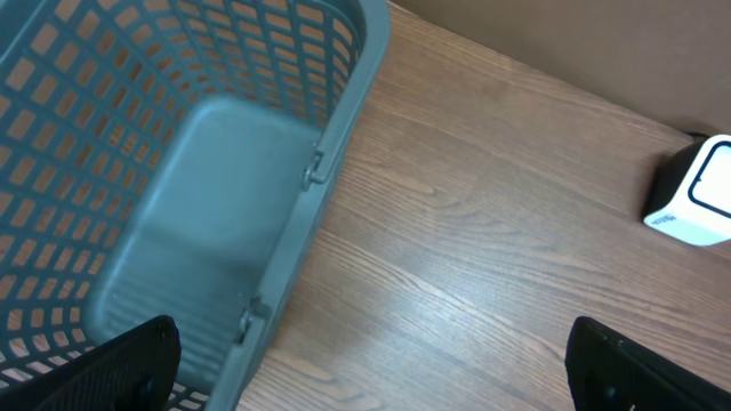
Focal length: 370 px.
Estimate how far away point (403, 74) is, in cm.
57.7
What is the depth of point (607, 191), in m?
0.535
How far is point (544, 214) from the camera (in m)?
0.526
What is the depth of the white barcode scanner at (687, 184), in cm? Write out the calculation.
Actual span ≈ 12.9 cm
Opposite edges: (687, 147), (687, 242)
Span in pixels = 242 - 147 = 95 px
Distance from the camera = focal length × actual span / span in pixels = 370 × 12.9 / 95 = 50.2 cm
